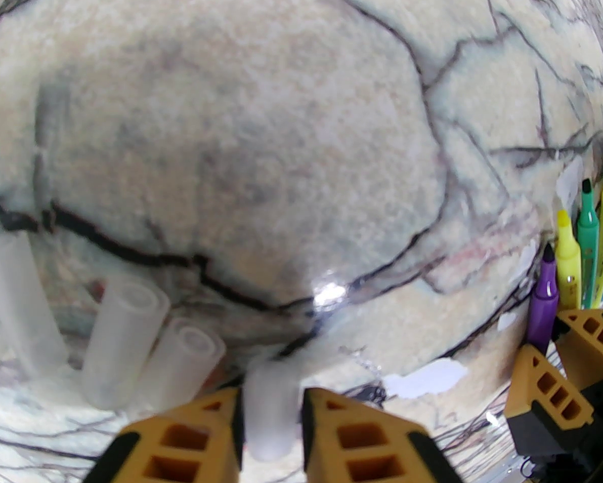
[request] Camera distance of point (34,347)?
[reply] 6.9 centimetres from the camera.
[request] Are the camera and point (61,182) separated by more than 10 centimetres? Yes or no?
[reply] No.
[request] How far off is point (61,182) from point (511,450)?
[reply] Somewhere around 42.9 centimetres.
[request] Based on this photo, what's the distance between point (248,354) and point (513,112)?
[reply] I'd say 11.7 centimetres.
[request] If I'm looking through this camera, how far away is point (248,354)?
[reply] Approximately 9.1 centimetres.
[request] Point (406,469) from point (442,360), distance?
[reply] It comes to 8.1 centimetres.
[request] Which is the closer of the two, point (442,360) or point (511,450)?
[reply] That's point (442,360).
[request] More than 15 centimetres between the camera and point (513,112)? Yes or no?
[reply] No.
